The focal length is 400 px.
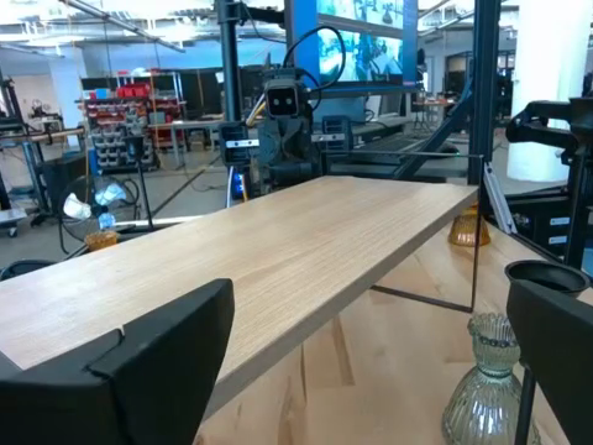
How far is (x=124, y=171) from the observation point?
3513 mm

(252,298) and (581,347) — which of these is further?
(252,298)

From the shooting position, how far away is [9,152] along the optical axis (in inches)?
137.63

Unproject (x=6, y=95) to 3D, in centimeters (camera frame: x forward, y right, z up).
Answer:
(358.9, -240.8, 105.9)

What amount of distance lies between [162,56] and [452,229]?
385.7 centimetres

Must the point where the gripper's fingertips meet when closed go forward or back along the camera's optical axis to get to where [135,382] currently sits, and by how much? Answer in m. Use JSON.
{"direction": "back", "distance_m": 0.041}

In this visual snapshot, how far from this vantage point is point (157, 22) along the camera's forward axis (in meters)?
3.700

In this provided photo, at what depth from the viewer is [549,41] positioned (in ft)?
8.963

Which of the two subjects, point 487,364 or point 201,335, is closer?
point 201,335

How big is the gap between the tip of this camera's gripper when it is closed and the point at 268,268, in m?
0.143

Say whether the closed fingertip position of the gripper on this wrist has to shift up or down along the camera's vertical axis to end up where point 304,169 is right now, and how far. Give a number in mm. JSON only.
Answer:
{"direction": "up", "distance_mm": 111}

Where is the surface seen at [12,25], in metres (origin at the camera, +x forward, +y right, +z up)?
(3.705, -2.430, 1.700)

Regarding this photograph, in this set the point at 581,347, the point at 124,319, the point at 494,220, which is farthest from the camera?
the point at 494,220

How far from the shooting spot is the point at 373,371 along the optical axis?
0.363 meters

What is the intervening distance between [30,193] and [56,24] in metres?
1.529

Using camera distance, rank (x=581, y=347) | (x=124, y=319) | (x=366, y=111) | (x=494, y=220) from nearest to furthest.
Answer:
(x=581, y=347), (x=124, y=319), (x=494, y=220), (x=366, y=111)

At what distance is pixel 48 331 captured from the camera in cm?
19.0

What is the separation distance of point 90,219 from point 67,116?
144.9 cm

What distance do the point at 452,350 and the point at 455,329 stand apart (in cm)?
3.8

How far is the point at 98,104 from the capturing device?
361.5cm

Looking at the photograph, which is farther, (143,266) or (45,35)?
(45,35)

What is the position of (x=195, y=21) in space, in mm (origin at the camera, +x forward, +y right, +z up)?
(3694, -892, 1802)

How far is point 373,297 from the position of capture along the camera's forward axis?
1.586 ft

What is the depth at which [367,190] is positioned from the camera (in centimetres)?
41.4

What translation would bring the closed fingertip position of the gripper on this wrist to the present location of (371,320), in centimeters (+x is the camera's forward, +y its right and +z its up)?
(33.4, 6.3, -9.0)

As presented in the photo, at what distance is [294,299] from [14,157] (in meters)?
4.009

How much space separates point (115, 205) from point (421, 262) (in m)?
2.900
